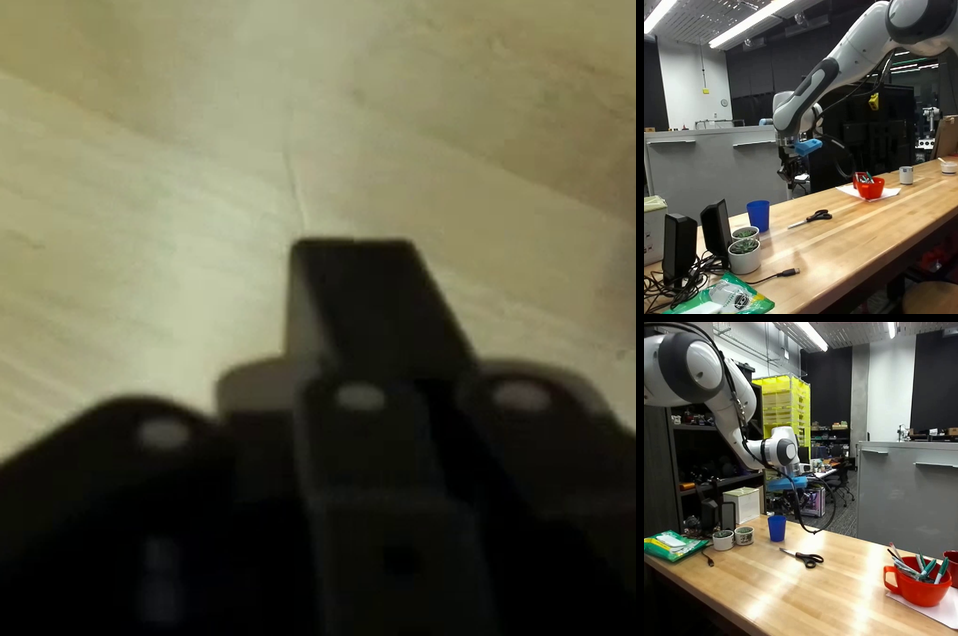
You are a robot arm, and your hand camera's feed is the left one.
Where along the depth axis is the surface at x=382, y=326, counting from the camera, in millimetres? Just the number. 146
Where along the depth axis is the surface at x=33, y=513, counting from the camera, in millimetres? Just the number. 107
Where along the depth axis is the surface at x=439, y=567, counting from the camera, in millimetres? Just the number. 99
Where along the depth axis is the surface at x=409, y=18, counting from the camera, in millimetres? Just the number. 285
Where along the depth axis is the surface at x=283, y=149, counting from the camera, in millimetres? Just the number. 301
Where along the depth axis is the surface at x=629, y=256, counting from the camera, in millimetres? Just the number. 315
